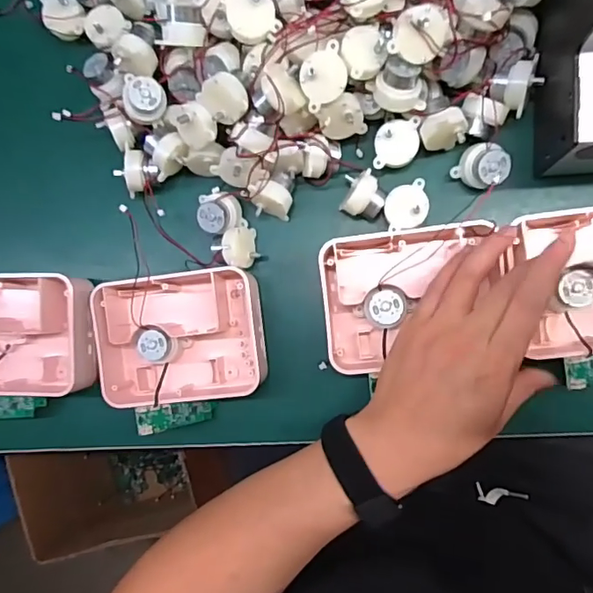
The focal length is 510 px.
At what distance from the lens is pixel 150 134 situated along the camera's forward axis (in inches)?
15.79

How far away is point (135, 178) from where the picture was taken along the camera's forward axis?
414mm

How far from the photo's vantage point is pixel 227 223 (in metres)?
0.406

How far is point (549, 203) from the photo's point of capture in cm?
39.3

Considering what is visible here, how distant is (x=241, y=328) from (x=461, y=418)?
191mm

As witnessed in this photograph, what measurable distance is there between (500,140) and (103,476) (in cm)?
105.3

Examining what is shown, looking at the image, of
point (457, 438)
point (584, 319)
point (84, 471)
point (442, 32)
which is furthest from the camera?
point (84, 471)

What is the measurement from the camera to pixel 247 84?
371mm

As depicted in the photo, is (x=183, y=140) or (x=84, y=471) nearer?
(x=183, y=140)

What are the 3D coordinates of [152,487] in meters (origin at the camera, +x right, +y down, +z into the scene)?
(-0.329, 0.441, 1.129)

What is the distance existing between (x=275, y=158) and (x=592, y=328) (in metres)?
0.268

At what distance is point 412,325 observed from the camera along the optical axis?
0.329m

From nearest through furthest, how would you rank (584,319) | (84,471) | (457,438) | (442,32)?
(457,438)
(442,32)
(584,319)
(84,471)

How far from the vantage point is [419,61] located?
1.145ft

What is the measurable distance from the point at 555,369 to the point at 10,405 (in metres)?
0.429

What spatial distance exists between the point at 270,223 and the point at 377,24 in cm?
16.0

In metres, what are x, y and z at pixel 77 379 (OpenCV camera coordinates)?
(-0.177, 0.069, 0.406)

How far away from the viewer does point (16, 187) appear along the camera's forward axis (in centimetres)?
49.2

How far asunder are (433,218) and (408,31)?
135 millimetres

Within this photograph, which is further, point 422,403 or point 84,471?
point 84,471

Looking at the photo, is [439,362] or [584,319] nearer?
[439,362]

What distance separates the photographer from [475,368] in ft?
0.981

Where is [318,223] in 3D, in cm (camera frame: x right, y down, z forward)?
(1.8, -5.7, 41.9)
